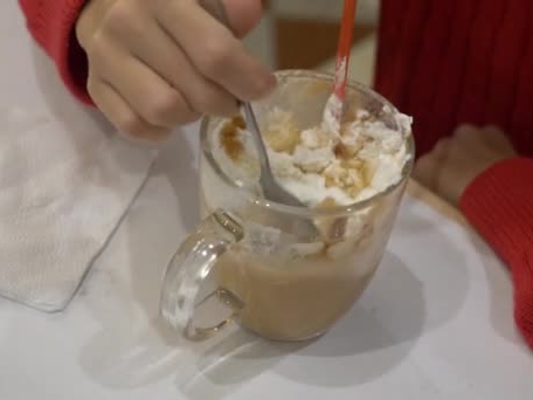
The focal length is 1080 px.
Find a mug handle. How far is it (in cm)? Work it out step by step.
Pixel: (196, 273)
Opposite edges: (185, 336), (220, 209)
Size in pixels = sqrt((220 - 185)**2 + (336 - 209)**2) = 132 px
True size ~ 5.0 cm
Depth = focal length * true size / size in pixels = 1080 * 5.0 / 132 = 40.9 cm
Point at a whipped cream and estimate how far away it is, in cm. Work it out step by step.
Pixel: (318, 157)
Opposite edges: (213, 150), (409, 159)
Size in pixels = sqrt((409 - 213)**2 + (159 - 150)**2) = 196 px
True size ~ 8.0 cm
Depth = focal length * true size / size in pixels = 1080 * 8.0 / 196 = 44.1 cm
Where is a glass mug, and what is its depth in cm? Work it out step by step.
Pixel: (275, 236)
Opposite edges: (207, 337), (373, 94)
Size in pixels = sqrt((373 - 207)**2 + (337 - 94)**2) = 294 px
True size ~ 11.5 cm
Depth = focal length * true size / size in pixels = 1080 * 11.5 / 294 = 42.2 cm
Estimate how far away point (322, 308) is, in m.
0.44
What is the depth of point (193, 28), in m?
0.39
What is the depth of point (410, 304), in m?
0.47
